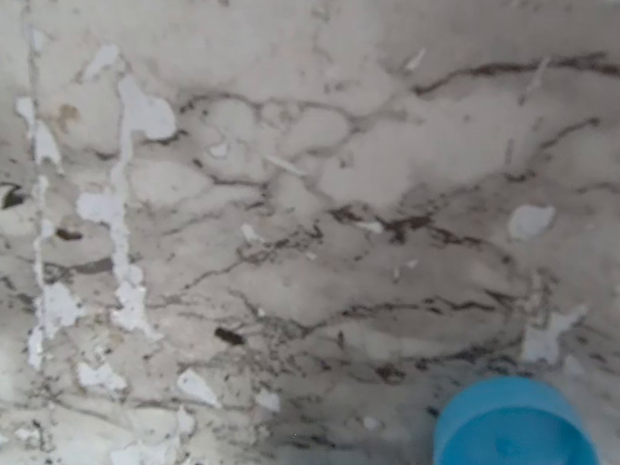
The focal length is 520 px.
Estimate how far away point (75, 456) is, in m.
0.108
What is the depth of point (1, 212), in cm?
9.3
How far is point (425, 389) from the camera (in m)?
0.092
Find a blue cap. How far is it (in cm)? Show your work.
Pixel: (515, 450)
Endpoints: (433, 458), (597, 458)
Size in pixels = 597 - 433 = 164 px
Real size ~ 2.6 cm
Depth = focal length * real size / size in pixels = 520 * 2.6 / 164 = 8.2 cm
